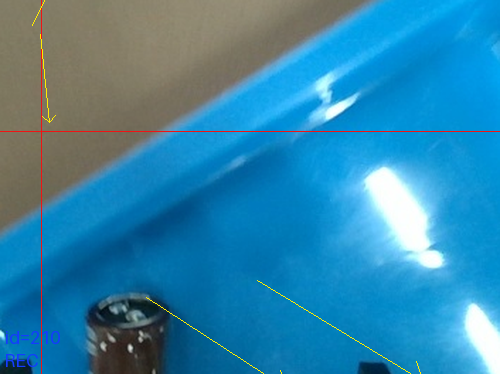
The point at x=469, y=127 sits 19.7 cm from the camera.
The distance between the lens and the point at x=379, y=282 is 20.8 cm.
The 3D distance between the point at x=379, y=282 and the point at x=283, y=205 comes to 4.7 cm.
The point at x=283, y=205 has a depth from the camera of 20.1 cm.
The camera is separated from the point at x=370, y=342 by 21.3 cm.
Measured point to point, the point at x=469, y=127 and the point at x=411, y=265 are 5.5 cm apart.
